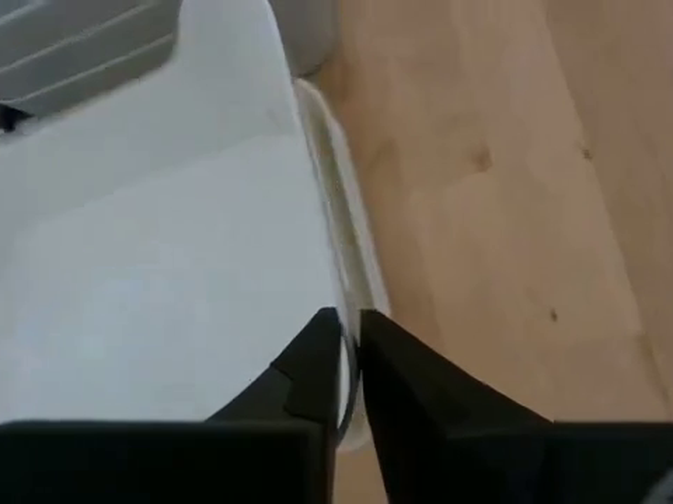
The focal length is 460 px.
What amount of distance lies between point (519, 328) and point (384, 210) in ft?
0.308

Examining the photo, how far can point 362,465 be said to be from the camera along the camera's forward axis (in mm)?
243

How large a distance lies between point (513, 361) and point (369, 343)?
168 millimetres

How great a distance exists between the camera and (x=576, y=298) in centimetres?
23.1

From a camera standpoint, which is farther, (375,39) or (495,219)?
(375,39)

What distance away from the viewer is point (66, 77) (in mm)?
223

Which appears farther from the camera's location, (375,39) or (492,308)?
(375,39)

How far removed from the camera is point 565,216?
23.8 centimetres

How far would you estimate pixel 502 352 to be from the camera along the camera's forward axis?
0.235 metres

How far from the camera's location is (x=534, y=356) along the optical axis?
0.231m

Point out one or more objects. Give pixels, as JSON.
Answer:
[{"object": "white basket", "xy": [140, 282]}]

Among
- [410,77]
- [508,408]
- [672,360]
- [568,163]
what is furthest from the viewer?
[410,77]

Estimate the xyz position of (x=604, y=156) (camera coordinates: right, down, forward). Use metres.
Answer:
(0.136, -0.049, 0.238)

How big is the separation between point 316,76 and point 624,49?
0.549 ft

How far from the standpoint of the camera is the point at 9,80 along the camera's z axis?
214mm

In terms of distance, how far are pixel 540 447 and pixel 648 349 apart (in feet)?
0.744

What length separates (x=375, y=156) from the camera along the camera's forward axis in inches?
10.51

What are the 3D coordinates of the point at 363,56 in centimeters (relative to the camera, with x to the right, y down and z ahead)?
(1.6, -11.9, 27.8)
